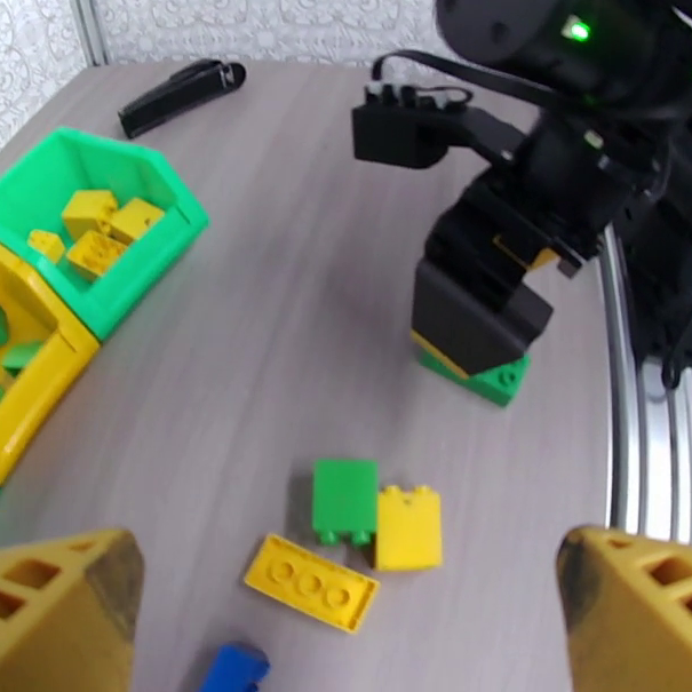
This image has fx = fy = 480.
**right or left: gripper position relative to the yellow lego at [312, 585] in the photo?**
right

**Is the hand placed to the left of the blue lego at [239, 667]? Reply YES or NO.**
NO.

**Should the gripper move up or down in the image if it needs to get closer to the yellow lego at [312, 585]?**
down

